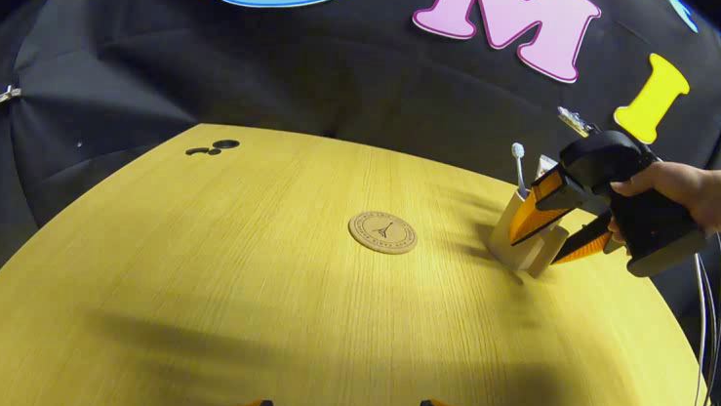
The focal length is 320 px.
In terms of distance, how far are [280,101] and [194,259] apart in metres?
0.465

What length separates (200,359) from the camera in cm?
18.7

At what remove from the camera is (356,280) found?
1.007 feet

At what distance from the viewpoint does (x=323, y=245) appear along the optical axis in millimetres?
348

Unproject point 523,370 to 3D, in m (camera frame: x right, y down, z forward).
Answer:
(0.163, 0.173, 0.232)

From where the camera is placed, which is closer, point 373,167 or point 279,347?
point 279,347

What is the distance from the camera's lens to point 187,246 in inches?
11.79

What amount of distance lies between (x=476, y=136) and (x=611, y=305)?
46.3 centimetres

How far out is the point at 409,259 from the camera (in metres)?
0.358

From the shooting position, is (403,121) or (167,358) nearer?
(167,358)

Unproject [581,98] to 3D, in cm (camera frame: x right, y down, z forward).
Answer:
(47.3, -29.7, 52.5)

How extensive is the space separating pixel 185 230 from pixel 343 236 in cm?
18.9

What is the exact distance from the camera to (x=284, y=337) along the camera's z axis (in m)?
0.225

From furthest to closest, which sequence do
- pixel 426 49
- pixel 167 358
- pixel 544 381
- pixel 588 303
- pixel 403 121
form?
pixel 403 121 → pixel 426 49 → pixel 588 303 → pixel 544 381 → pixel 167 358

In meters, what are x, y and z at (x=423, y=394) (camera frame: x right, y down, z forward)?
(0.052, 0.167, 0.197)

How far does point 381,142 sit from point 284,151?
0.731 feet

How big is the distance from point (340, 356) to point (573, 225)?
631mm

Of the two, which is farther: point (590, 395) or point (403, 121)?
point (403, 121)

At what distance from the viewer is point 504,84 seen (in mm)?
551

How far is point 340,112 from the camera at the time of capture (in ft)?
2.115

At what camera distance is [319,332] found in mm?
238

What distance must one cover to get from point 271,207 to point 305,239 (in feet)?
0.269

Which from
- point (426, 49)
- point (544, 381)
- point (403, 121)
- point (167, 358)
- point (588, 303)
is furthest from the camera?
point (403, 121)
